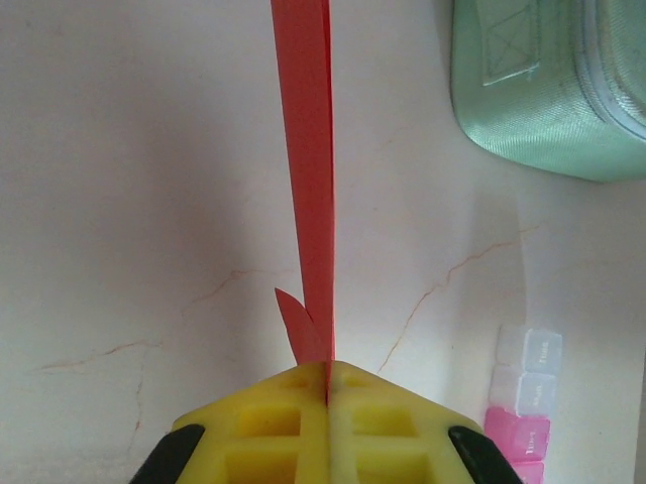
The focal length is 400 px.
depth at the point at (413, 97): 9.4in.
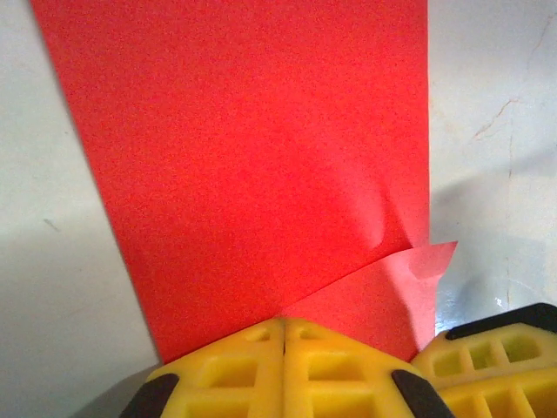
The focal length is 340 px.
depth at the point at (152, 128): 2.6in.
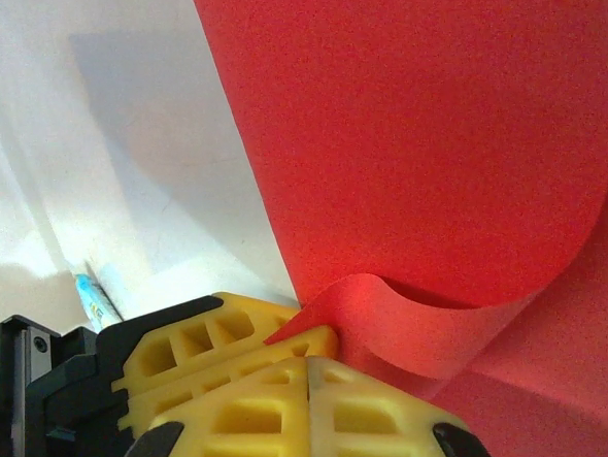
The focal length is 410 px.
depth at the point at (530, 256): 3.1in.
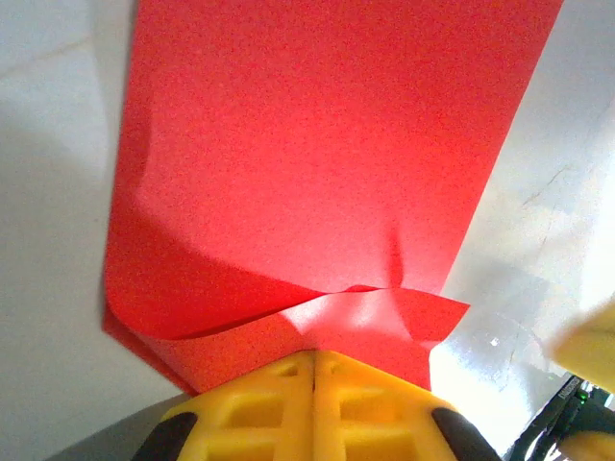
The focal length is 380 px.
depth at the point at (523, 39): 4.0in.
